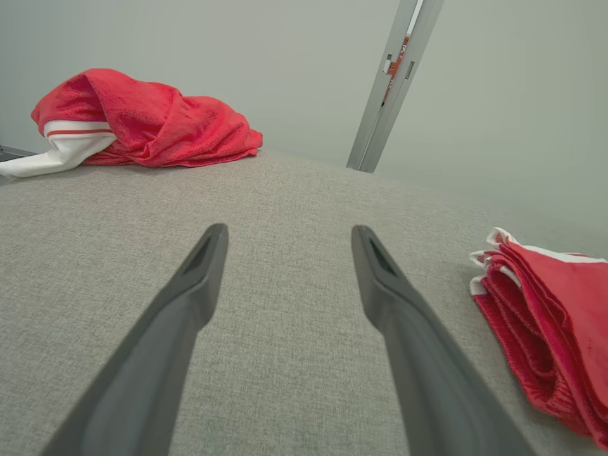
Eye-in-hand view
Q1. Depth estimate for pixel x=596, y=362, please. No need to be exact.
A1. Pixel x=596, y=362 sits about 19 cm away.

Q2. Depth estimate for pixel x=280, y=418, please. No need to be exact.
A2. Pixel x=280, y=418 sits about 17 cm away.

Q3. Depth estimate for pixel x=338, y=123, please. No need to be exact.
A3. Pixel x=338, y=123 sits about 72 cm away.

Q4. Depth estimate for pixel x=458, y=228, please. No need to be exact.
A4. Pixel x=458, y=228 sits about 37 cm away.

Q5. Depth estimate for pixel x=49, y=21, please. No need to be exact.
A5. Pixel x=49, y=21 sits about 61 cm away.

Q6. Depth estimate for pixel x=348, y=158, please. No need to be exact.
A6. Pixel x=348, y=158 sits about 77 cm away.

